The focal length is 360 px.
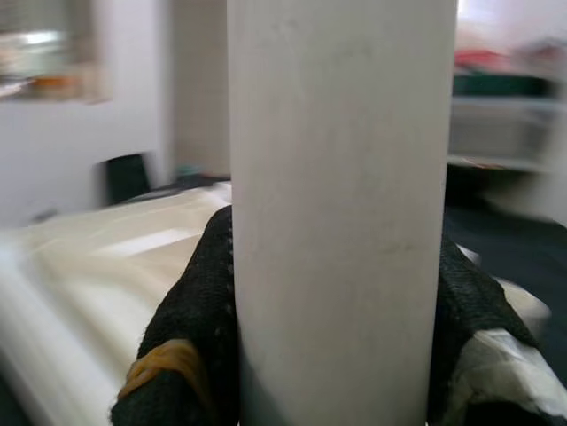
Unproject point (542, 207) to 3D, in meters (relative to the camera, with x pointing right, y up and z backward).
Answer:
(0.609, -0.004, -0.849)

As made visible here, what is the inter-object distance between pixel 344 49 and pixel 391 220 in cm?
2.5

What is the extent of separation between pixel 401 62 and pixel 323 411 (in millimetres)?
53

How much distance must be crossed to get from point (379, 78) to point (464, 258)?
3.9 cm

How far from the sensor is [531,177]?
0.903m

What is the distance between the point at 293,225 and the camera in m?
0.053

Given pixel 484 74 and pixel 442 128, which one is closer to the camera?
pixel 442 128

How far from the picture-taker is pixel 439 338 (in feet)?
0.198

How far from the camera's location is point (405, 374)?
0.057m

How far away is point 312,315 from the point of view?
53 millimetres

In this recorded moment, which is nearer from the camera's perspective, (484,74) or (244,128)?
(244,128)

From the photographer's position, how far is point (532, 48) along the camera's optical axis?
100.0 cm

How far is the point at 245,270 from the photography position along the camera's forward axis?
57 mm

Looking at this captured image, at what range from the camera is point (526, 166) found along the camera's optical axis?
86.5 centimetres

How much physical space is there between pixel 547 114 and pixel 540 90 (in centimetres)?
5.6

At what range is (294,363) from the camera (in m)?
0.054

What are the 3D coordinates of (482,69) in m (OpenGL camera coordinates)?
(0.482, 0.331, -0.878)

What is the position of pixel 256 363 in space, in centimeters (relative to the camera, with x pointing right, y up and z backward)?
(-0.5, -2.5, -5.7)

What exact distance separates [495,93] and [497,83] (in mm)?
22

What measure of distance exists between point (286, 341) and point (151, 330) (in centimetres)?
2.1

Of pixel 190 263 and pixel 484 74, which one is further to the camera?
pixel 484 74
